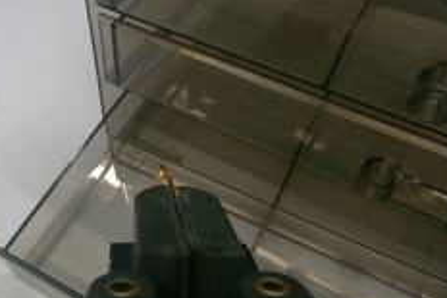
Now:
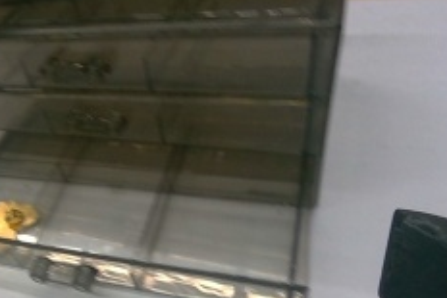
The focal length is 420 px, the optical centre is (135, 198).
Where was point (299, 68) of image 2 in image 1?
out of view
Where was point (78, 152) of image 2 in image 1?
[279, 173]
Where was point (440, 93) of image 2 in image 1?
out of view
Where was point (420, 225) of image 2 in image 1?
on the gripper
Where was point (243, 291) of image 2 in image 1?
out of view
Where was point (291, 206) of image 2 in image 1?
out of view
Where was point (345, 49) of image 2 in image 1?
out of view
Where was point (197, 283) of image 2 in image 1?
out of view
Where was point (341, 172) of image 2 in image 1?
out of view
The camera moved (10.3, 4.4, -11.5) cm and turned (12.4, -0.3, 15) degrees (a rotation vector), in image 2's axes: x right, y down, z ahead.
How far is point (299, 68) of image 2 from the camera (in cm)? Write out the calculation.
Match in image 1: out of view, so can't triangulate
Estimated depth: about 17.0 cm
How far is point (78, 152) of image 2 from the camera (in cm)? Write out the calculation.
Match in image 1: (279, 173)
Lens distortion: small
Corrected for the turn = (279, 173) rotated by (-12.4, 0.3, -15) degrees = (282, 226)
Disparity in x = 282 - 78 = 204 px
Pixels from centre = 282 - 135 = 147 px
Depth = (focal length * move right - pixels from centre * move ahead) / disparity = (420 * 10.3 - 147 * (-11.5)) / 204 = (4326 - (-1690.5)) / 204 = 6016.5 / 204 = 29.5 cm
